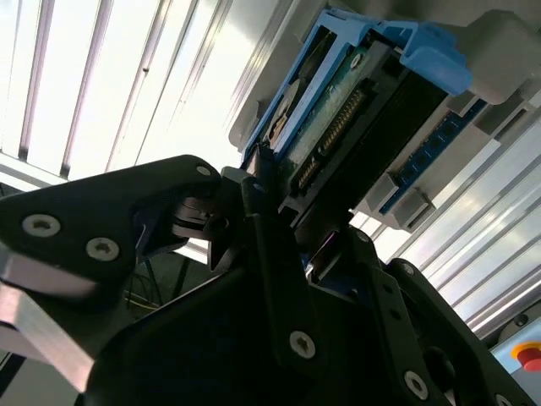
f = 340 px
Could you tell me how far apart the disk @ (330, 144) and the spot at (141, 254) really are? A rough figure will do. Say it as you would aloud.
seven centimetres
If I drew a straight line from the spot at (381, 340) to the spot at (408, 97), how long would it be? A rough figure will do. Say it as you would aloud.
seven centimetres
In terms of depth, which comes first from the camera: the spot at (363, 122) or the spot at (461, 283)?
the spot at (363, 122)
Give the depth of the disk @ (330, 144) relative to the camera. A rough figure will do. Say it as you would aloud.
eleven centimetres
Does the spot at (141, 254) lie beyond 21 centimetres of the camera? Answer yes or no.
no
